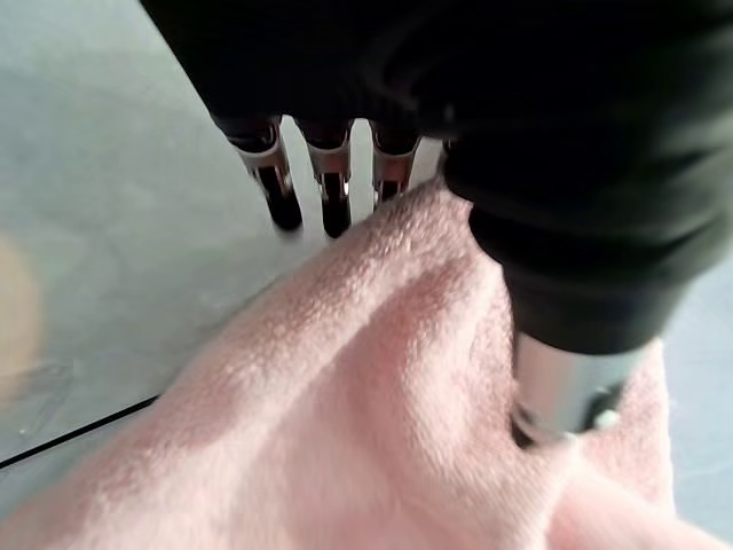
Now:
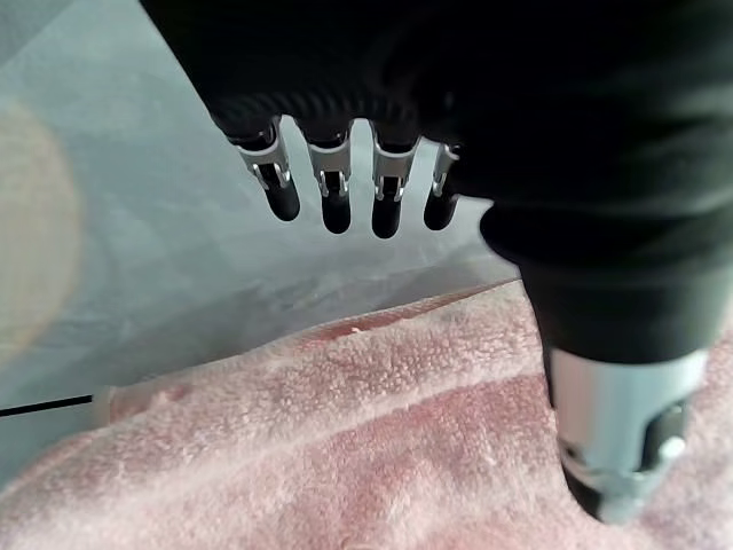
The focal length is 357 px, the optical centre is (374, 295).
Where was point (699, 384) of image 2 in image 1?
hidden
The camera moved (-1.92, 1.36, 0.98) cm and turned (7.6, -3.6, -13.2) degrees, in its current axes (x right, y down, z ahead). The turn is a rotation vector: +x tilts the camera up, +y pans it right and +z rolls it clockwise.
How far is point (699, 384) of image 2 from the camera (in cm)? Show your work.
In image 1: hidden, so can't triangulate
Depth by eye: about 17.1 cm
